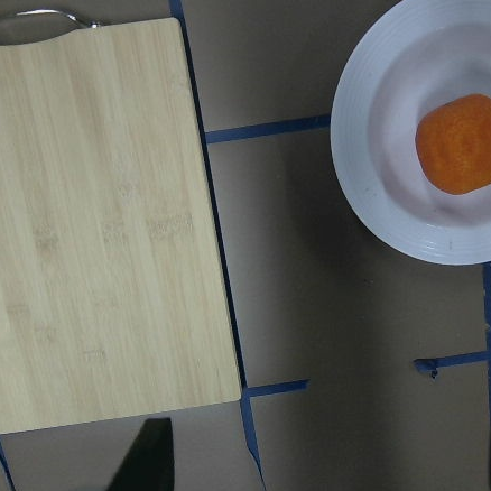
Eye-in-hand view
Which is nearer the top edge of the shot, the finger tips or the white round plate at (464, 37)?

The white round plate at (464, 37) is closer to the top edge than the finger tips.

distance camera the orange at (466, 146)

Seen from the camera, the orange at (466, 146) lies at a depth of 0.387 meters.

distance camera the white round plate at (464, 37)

Seen from the camera, the white round plate at (464, 37) lies at a depth of 0.417 meters.

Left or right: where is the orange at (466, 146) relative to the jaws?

The side of the gripper that the orange at (466, 146) is on is the right.

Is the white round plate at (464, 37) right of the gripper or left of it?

The side of the gripper that the white round plate at (464, 37) is on is the right.

